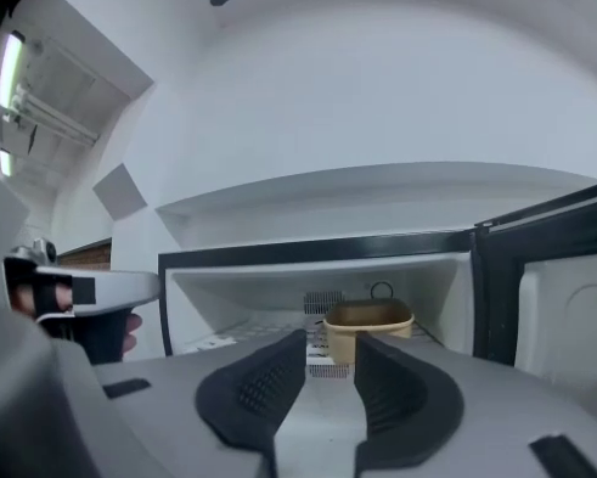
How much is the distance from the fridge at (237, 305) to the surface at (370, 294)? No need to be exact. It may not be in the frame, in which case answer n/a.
roughly 27 centimeters
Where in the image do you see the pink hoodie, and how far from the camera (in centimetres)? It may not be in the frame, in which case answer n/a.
n/a
